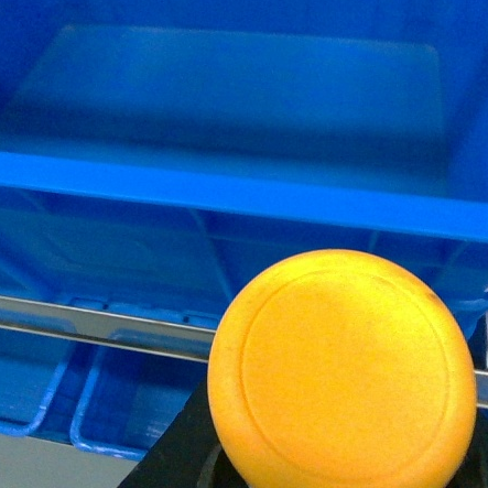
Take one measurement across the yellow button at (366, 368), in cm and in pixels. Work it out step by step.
Real size: about 3.8 cm
Edge pixels: (208, 368), (473, 368)
Size in pixels = 473 - 208 = 265 px
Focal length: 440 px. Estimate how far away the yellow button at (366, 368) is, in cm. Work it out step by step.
Distance from the camera = focal length * real size / size in pixels = 440 * 3.8 / 265 = 6.3 cm
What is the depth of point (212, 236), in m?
0.172
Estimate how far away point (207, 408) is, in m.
0.068
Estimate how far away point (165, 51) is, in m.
0.443
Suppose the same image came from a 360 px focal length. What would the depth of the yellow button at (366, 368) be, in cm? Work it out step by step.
Distance from the camera = focal length * real size / size in pixels = 360 * 3.8 / 265 = 5.2 cm
